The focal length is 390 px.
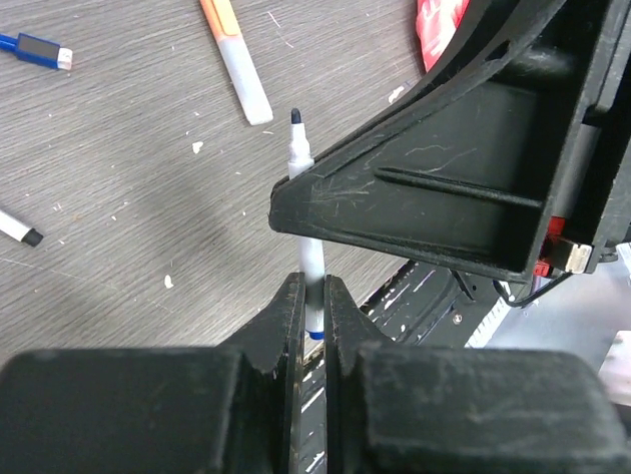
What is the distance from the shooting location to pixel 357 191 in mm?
121

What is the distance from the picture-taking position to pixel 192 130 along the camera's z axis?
0.31m

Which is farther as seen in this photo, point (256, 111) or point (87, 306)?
point (256, 111)

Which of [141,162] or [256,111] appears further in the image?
[256,111]

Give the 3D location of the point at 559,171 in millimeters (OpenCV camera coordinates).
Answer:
(68, -18, 109)

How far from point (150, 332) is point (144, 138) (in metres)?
0.14

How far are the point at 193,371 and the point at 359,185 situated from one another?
94 mm

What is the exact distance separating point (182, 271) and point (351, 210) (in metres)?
0.20

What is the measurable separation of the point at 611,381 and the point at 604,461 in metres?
0.65

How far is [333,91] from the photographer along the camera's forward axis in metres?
0.39

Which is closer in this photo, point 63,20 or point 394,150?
point 394,150

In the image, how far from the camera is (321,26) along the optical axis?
1.283ft

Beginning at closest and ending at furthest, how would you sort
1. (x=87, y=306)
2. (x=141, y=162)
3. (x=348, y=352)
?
(x=348, y=352) → (x=87, y=306) → (x=141, y=162)

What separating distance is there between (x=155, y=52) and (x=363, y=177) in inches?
10.23

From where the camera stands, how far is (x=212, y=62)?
32.5cm

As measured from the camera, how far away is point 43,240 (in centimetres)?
24.6

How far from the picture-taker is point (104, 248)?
0.26 metres

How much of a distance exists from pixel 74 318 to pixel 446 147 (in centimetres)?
24.5

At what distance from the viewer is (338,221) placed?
0.405 feet

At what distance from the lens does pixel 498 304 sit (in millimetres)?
458

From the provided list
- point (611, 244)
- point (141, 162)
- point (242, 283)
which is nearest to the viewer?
point (611, 244)

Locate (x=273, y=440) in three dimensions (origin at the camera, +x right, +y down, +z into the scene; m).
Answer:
(-0.007, 0.033, 0.064)

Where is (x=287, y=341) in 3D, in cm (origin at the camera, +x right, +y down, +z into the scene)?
(-0.6, 2.3, 8.5)
